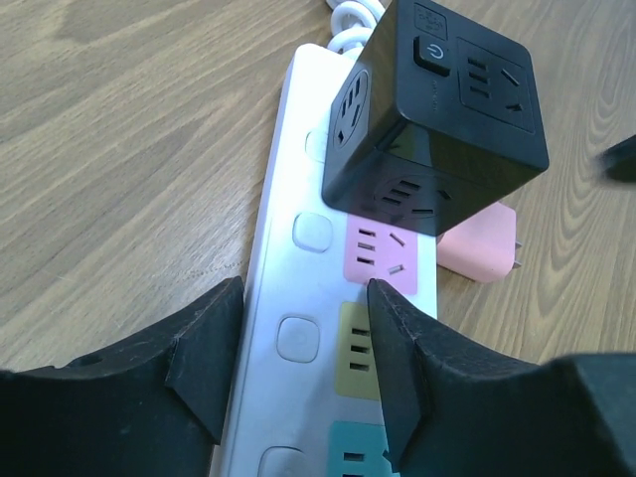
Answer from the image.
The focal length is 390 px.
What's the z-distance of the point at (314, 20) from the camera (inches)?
9.5 in
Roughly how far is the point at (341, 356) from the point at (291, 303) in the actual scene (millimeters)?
26 mm
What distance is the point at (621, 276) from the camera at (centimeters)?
26.0 cm
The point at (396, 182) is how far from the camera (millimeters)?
135 mm
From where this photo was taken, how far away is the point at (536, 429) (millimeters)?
42 mm
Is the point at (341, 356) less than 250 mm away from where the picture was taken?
yes
